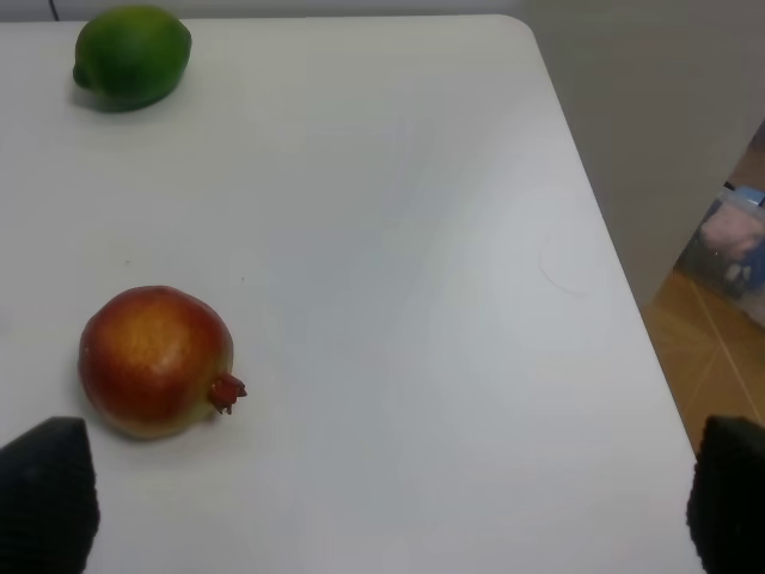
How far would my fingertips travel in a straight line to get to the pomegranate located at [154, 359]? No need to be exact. ~10 inches
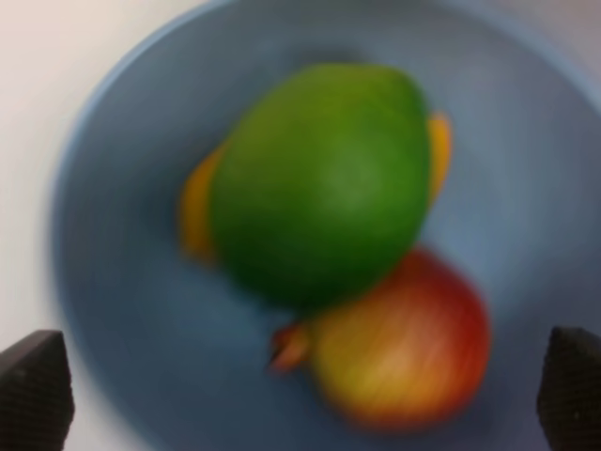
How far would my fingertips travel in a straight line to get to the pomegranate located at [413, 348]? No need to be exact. ~4 inches
